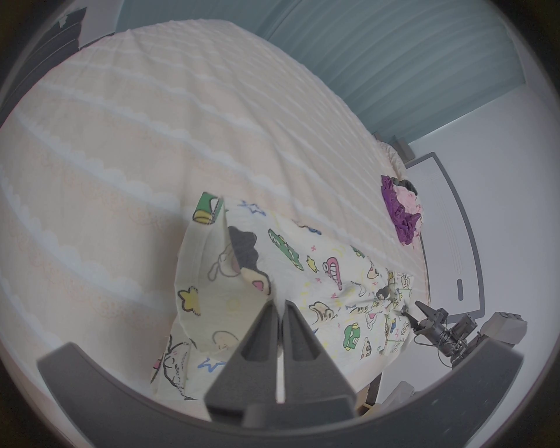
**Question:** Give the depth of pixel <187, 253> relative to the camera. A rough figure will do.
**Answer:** 11 cm

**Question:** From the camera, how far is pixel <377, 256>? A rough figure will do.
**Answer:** 33 cm

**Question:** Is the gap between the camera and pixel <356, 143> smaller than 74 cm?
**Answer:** yep

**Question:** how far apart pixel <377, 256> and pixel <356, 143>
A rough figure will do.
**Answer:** 47 cm

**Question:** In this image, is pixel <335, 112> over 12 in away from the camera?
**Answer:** yep

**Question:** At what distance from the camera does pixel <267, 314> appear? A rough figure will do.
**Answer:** 7 cm

